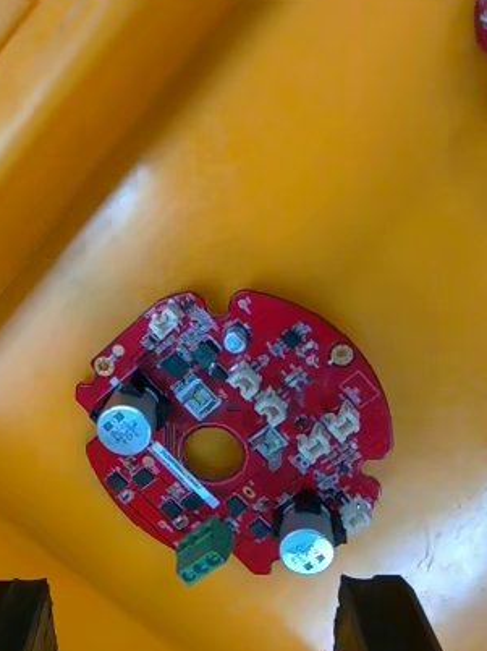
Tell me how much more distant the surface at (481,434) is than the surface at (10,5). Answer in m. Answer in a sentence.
The range offset of the surface at (481,434) beyond the surface at (10,5) is 0.095 meters.

